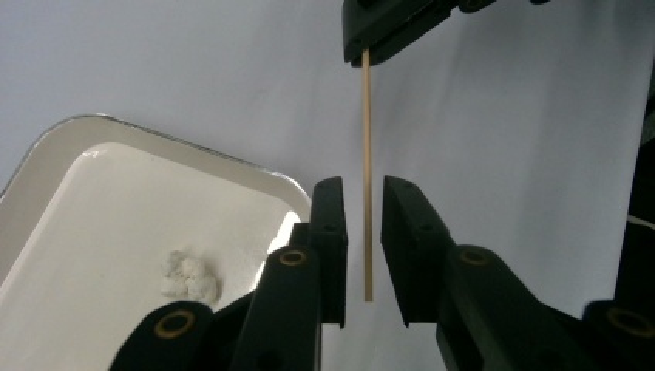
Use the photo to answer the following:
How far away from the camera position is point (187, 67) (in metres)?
0.192

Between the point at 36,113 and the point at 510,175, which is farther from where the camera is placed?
the point at 36,113

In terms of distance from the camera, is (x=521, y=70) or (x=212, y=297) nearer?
(x=212, y=297)

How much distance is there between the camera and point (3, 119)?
0.189 meters

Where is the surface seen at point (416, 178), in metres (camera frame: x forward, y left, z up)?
(0.167, -0.044, 0.004)

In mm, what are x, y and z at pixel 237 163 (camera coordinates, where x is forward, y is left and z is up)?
(154, 42, 10)

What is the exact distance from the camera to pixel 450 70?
0.592ft

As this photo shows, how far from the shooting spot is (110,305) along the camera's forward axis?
0.515 ft

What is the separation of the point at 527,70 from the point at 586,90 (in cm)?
3.0

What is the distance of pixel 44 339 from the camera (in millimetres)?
155

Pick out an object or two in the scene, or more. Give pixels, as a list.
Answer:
- skewer [366, 172]

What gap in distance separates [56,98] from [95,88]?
0.075 ft

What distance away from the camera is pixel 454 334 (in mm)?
70

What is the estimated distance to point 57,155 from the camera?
169 millimetres

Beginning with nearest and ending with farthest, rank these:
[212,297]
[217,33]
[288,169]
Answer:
[212,297]
[288,169]
[217,33]

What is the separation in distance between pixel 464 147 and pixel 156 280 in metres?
0.164

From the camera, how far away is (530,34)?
0.182 meters
